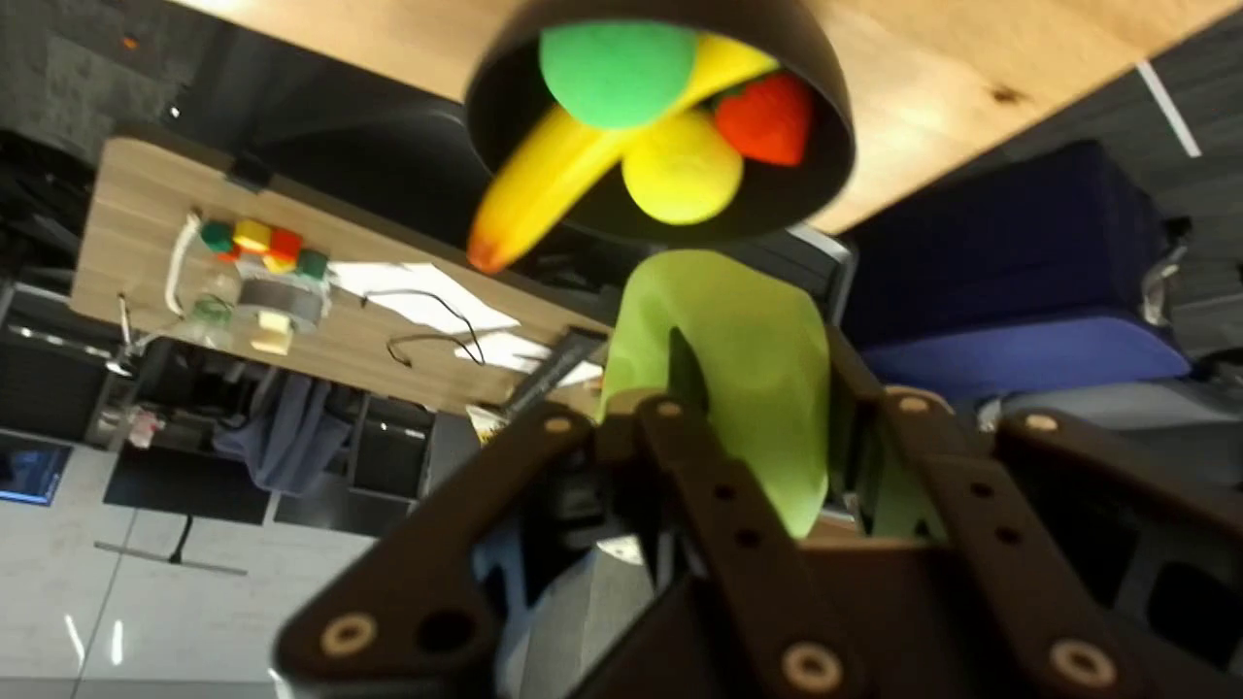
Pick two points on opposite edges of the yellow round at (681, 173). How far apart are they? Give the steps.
Actual size ≈ 5.2 cm
Opposite edges: (639, 206), (725, 140)
Apparent size = √((725 - 639)² + (206 - 140)²) = 108 px
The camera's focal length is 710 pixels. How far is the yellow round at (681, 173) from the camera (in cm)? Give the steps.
Depth = focal length × actual size / apparent size = 710 × 5.2 / 108 = 34.2 cm
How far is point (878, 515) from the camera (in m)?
0.12
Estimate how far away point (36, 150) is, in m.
1.91
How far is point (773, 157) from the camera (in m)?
0.34
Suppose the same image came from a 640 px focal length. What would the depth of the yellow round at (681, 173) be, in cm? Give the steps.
Depth = focal length × actual size / apparent size = 640 × 5.2 / 108 = 30.8 cm
